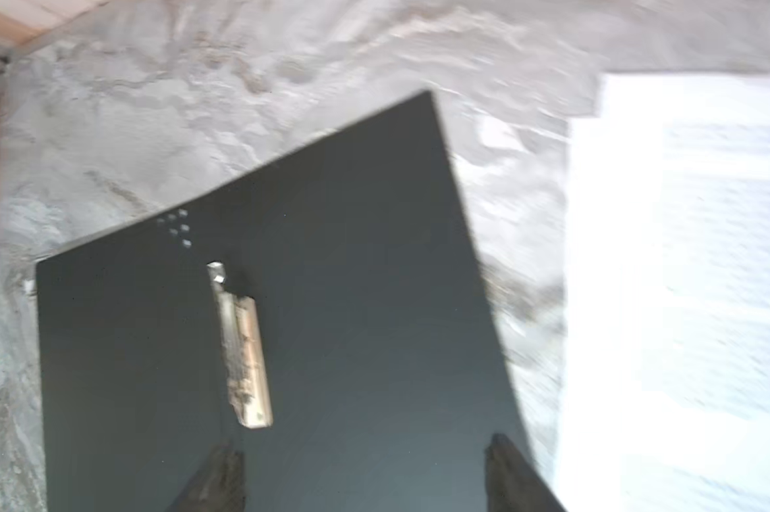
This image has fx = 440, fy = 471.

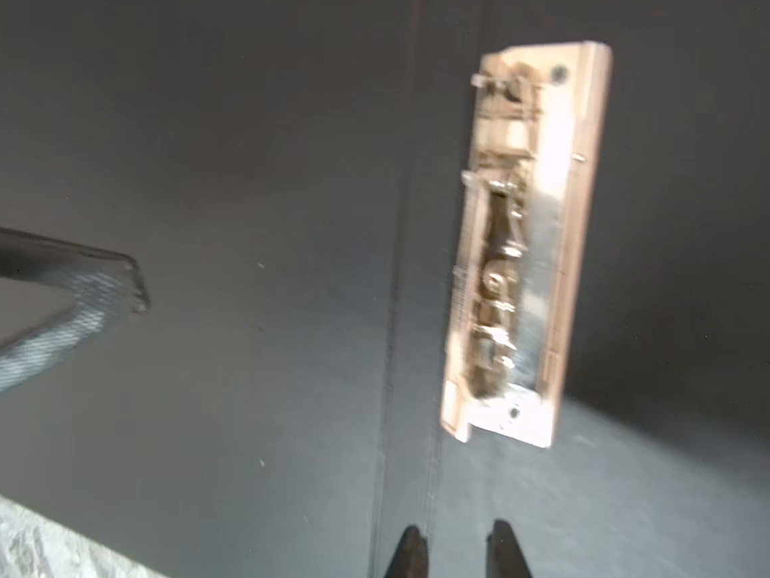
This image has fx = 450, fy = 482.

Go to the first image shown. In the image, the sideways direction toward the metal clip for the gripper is left.
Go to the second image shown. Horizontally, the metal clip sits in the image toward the right.
